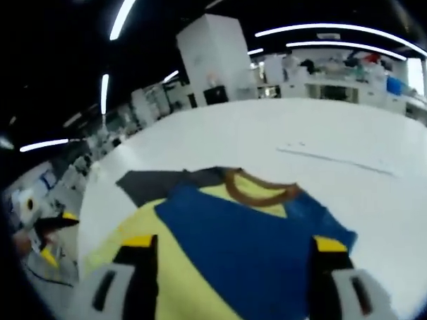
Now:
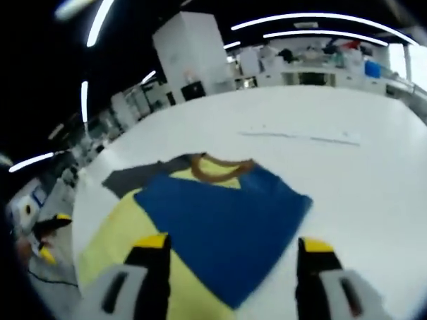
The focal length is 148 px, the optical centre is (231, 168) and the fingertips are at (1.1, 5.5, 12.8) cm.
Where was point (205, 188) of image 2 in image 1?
[242, 211]
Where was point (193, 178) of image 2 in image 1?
[228, 197]
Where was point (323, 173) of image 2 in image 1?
[365, 204]
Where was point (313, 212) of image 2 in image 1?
[357, 247]
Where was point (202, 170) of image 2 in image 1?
[239, 189]
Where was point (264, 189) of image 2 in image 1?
[309, 220]
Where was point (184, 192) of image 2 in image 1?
[217, 212]
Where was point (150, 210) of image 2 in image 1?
[174, 227]
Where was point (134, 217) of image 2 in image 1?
[154, 232]
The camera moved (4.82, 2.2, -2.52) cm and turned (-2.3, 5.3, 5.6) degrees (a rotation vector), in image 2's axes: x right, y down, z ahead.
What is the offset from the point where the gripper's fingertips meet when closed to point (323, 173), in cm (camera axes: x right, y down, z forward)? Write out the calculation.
Match in image 1: (365, 204)
Lens distortion: too large to triangulate
Depth ≈ 19.8 cm
Right of the camera ≈ 14.3 cm
Down from the camera ≈ 0.8 cm
From the fingertips = (right, down, depth) - fingertips = (14.3, 0.8, 19.8) - (1.1, 5.5, 12.8) = (13.2, -4.7, 7.0) cm
Is that point where the fingertips would close? no
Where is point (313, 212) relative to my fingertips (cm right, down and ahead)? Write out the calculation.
Match in image 1: (357, 247)
Lens distortion: too large to triangulate
Depth ≈ 15.6 cm
Right of the camera ≈ 10.0 cm
Down from the camera ≈ 5.5 cm
From the fingertips = (right, down, depth) - fingertips = (10.0, 5.5, 15.6) - (1.1, 5.5, 12.8) = (8.9, 0.0, 2.8) cm
Is that point where the fingertips would close? no
